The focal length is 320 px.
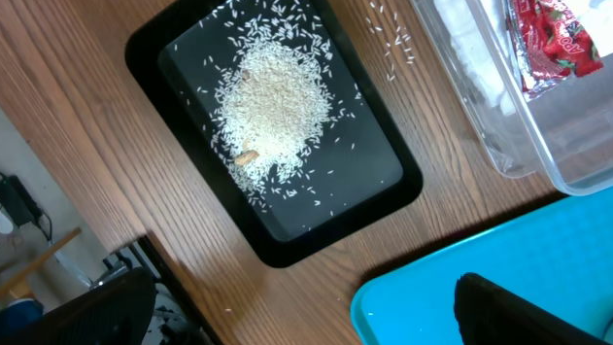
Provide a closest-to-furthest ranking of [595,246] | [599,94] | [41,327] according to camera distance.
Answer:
[41,327]
[599,94]
[595,246]

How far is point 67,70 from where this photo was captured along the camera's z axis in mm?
337

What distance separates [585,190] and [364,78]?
20.3cm

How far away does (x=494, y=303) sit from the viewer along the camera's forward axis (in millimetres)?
76

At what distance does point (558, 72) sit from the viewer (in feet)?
0.900

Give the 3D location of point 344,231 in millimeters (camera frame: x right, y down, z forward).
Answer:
(42, 67, 356)

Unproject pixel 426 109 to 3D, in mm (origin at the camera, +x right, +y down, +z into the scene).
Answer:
(124, -65, 325)

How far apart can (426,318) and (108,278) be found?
38.7cm

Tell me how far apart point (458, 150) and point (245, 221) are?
0.247 m

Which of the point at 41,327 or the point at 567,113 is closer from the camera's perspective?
the point at 41,327

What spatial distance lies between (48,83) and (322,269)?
371mm

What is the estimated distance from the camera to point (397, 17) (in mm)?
305

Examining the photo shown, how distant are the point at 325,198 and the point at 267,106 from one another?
11.9 centimetres

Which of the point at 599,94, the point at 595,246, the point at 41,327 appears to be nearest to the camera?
the point at 41,327

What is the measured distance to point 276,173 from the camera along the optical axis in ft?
1.144

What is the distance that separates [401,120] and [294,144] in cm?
11.5

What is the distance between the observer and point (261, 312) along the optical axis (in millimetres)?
397

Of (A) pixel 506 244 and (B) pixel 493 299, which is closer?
(B) pixel 493 299

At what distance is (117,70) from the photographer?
33.4 centimetres

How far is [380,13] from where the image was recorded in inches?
12.00

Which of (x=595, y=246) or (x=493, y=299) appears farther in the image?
(x=595, y=246)

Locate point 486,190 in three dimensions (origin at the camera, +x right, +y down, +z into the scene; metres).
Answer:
(0.196, 0.020, 0.342)

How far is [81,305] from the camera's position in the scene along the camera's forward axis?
0.068 m
